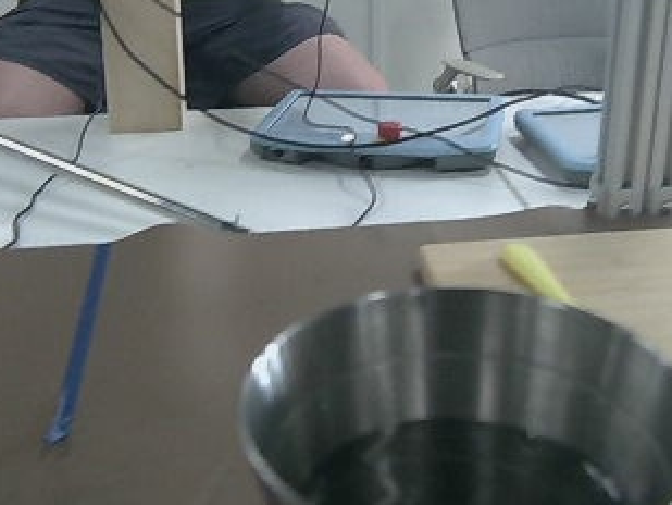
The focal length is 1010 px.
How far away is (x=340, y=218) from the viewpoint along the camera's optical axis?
1.040 meters

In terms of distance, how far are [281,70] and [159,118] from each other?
0.353 metres

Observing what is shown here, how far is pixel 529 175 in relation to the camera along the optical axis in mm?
1148

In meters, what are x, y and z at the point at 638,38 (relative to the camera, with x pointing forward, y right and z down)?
(0.701, 0.214, -0.151)

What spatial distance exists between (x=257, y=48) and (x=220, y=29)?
2.91 inches

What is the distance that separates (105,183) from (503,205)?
41.2 centimetres

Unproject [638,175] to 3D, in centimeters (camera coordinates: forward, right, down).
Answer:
(74.1, 22.4, -5.7)

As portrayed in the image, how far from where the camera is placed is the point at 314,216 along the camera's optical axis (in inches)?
41.19

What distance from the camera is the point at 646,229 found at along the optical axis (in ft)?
2.383

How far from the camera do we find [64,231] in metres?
1.021

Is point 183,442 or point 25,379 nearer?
point 183,442

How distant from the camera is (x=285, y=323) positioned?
621 millimetres

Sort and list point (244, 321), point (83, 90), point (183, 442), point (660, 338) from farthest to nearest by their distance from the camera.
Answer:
point (83, 90) > point (244, 321) > point (660, 338) > point (183, 442)

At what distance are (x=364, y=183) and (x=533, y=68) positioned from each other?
4.200ft

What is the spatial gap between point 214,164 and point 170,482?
746mm

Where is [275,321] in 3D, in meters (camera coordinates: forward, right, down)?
(0.624, -0.037, 0.041)

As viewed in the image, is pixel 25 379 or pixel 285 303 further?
pixel 285 303

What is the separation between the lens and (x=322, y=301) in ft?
2.124

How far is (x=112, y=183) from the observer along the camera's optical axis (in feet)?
3.364

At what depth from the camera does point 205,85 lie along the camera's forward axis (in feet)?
5.489

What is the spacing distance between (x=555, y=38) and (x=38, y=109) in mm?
1343

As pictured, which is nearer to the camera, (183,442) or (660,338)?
(183,442)

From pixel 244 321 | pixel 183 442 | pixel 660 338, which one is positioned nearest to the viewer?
pixel 183 442
